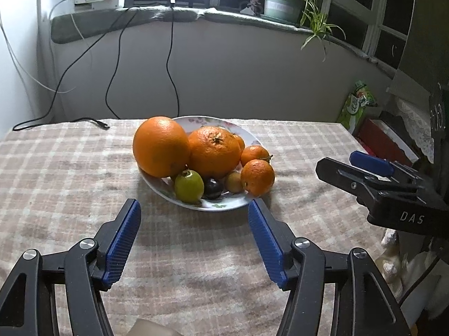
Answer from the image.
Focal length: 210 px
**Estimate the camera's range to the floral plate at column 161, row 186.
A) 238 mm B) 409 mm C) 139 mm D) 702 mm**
A

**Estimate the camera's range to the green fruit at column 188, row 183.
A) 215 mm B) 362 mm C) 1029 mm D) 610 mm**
A

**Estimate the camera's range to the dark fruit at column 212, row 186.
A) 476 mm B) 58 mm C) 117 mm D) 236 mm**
D

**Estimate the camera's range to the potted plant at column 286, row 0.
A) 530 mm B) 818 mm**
A

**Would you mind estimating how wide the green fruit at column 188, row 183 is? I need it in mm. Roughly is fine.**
31 mm

